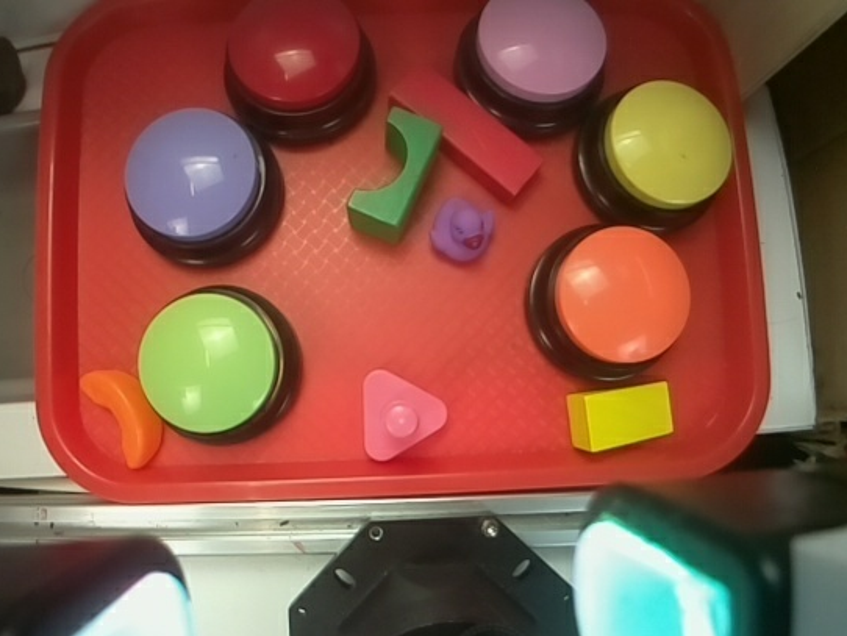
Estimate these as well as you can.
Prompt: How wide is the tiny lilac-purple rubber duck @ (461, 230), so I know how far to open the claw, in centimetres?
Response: Probably around 3.2 cm.

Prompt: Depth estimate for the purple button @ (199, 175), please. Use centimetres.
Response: I'd say 27.3 cm.

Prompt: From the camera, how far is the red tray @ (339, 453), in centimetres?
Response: Roughly 29.9 cm.

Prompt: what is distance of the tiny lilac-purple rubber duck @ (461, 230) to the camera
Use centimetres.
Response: 27.9 cm from the camera.

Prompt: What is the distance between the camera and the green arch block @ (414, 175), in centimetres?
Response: The green arch block @ (414, 175) sits about 27.4 cm away.

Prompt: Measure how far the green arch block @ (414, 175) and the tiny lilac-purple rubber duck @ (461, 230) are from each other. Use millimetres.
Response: I'd say 38 mm.

